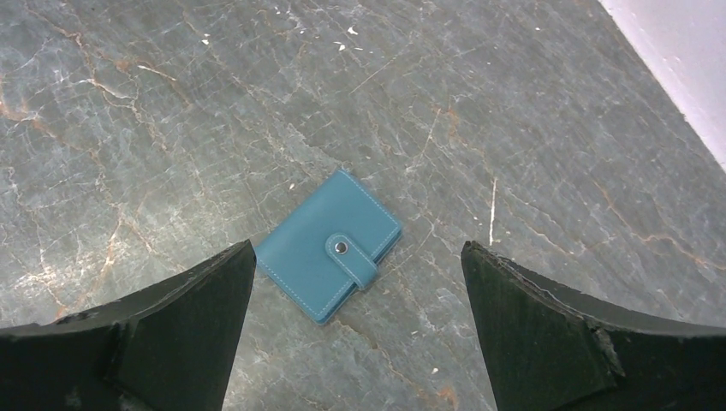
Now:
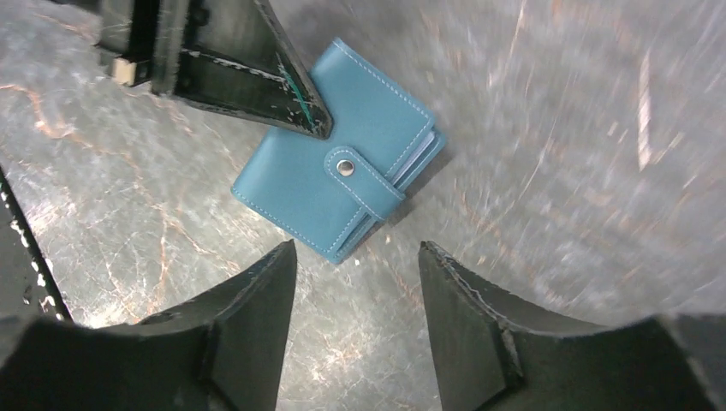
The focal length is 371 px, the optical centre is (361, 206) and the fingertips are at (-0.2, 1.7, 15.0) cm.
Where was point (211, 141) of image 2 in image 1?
[184, 161]
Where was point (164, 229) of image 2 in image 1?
[118, 227]
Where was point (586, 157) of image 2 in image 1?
[460, 230]
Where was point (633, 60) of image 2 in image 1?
[491, 177]
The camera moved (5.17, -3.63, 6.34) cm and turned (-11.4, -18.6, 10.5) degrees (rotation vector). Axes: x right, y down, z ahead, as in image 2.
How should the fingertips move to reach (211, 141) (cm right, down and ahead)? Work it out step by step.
Same point in image 1: (184, 161)
Lens distortion: small
Corrected for the turn = (184, 161) rotated by (11.4, 18.6, -10.5) degrees = (301, 112)
Parallax in x = 301 - 211 = 90 px
Pixels from centre = 301 - 361 = -60 px
Depth = (focal length * move right - pixels from centre * move ahead) / parallax = (371 * 5.17 - (-60) * 6.34) / 90 = (1918.07 - (-380.4)) / 90 = 2298.47 / 90 = 25.5 cm
Right of the camera = (x - centre x) * depth / focal length = (211 - 361) * 25.5 / 371 = -10.3 cm
Down from the camera = (y - centre y) * depth / focal length = (141 - 206) * 25.5 / 371 = -4.5 cm
Offset = (right, down, depth) - fingertips = (-10.3, -4.5, 25.5) - (-0.2, 1.7, 15.0) = (-10.1, -6.2, 10.5) cm
If I closed now, would that point be between the fingertips? no
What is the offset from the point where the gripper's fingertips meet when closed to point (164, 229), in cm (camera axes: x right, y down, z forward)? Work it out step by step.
Same point in image 1: (118, 227)
Lens distortion: small
Corrected for the turn = (118, 227) rotated by (11.4, 18.6, -10.5) degrees = (264, 183)
Parallax in x = 264 - 164 = 100 px
Pixels from centre = 264 - 361 = -97 px
Depth = (focal length * move right - pixels from centre * move ahead) / parallax = (371 * 5.17 - (-97) * 6.34) / 100 = (1918.07 - (-614.98)) / 100 = 2533.05 / 100 = 25.3 cm
Right of the camera = (x - centre x) * depth / focal length = (164 - 361) * 25.3 / 371 = -13.4 cm
Down from the camera = (y - centre y) * depth / focal length = (229 - 206) * 25.3 / 371 = 1.6 cm
Offset = (right, down, depth) - fingertips = (-13.4, 1.6, 25.3) - (-0.2, 1.7, 15.0) = (-13.2, -0.1, 10.3) cm
If I closed now, would that point be between the fingertips? no
